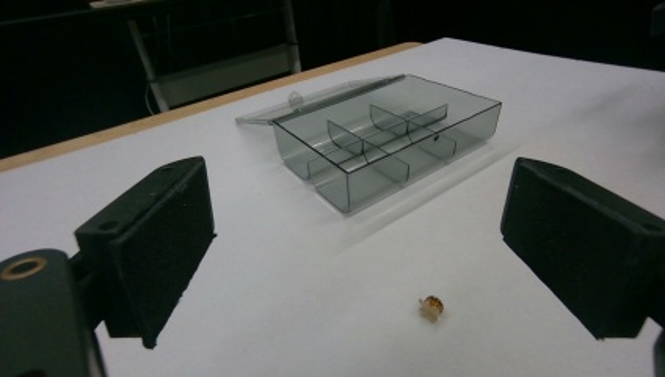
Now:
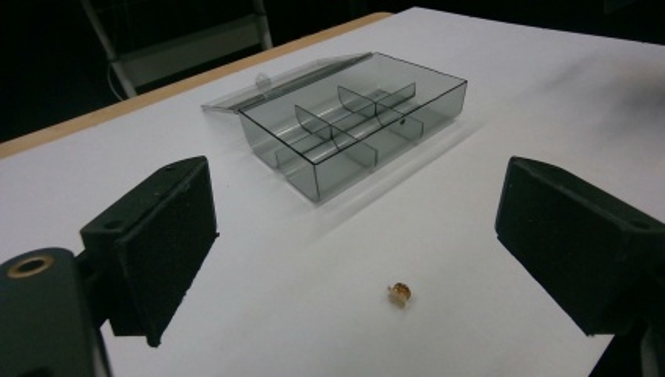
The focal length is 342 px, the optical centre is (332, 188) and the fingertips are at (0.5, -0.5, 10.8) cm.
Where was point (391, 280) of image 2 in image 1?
[423, 293]
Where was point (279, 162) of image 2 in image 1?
[311, 173]
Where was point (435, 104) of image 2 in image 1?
[468, 124]
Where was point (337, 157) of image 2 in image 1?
[369, 170]
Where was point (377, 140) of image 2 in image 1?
[408, 156]
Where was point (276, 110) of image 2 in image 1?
[310, 124]
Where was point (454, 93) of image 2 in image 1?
[487, 114]
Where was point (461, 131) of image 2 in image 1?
[494, 152]
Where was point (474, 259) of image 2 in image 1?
[510, 278]
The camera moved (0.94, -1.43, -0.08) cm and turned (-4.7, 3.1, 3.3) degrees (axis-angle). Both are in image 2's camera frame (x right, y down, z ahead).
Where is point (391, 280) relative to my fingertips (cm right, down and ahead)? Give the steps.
Same point in image 1: (423, 293)
Lens distortion: small
With the camera's turn undone = (423, 293) rotated by (4.7, -3.1, -3.3) degrees = (407, 257)
Parallax in y = 257 - 280 = -23 px
Pixels from centre = 257 - 188 = 69 px
Depth = (focal length * move down - pixels from centre * move ahead) / parallax = (342 * (-1.43) - 69 * (-0.08)) / (-23) = (-489.06 - (-5.52)) / (-23) = -483.54 / (-23) = 21.0 cm
Right of the camera = (x - centre x) * depth / focal length = (391 - 332) * 21.0 / 342 = 3.6 cm
Down from the camera = (y - centre y) * depth / focal length = (280 - 188) * 21.0 / 342 = 5.6 cm
Offset = (right, down, depth) - fingertips = (3.6, 5.6, 21.0) - (0.5, -0.5, 10.8) = (3.1, 6.1, 10.2) cm
Would closing now pinch that exact spot? no
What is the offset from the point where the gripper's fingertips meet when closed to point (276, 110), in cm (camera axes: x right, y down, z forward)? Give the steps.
Same point in image 1: (310, 124)
Lens distortion: small
With the camera's turn undone = (310, 124) rotated by (4.7, -3.1, -3.3) degrees = (286, 96)
Parallax in y = 96 - 110 = -14 px
Pixels from centre = 96 - 188 = -92 px
Depth = (focal length * move down - pixels from centre * move ahead) / parallax = (342 * (-1.43) - (-92) * (-0.08)) / (-14) = (-489.06 - 7.36) / (-14) = -496.42 / (-14) = 35.5 cm
Right of the camera = (x - centre x) * depth / focal length = (276 - 332) * 35.5 / 342 = -5.8 cm
Down from the camera = (y - centre y) * depth / focal length = (110 - 188) * 35.5 / 342 = -8.1 cm
Offset = (right, down, depth) - fingertips = (-5.8, -8.1, 35.5) - (0.5, -0.5, 10.8) = (-6.3, -7.6, 24.7) cm
Would closing now pinch that exact spot? no
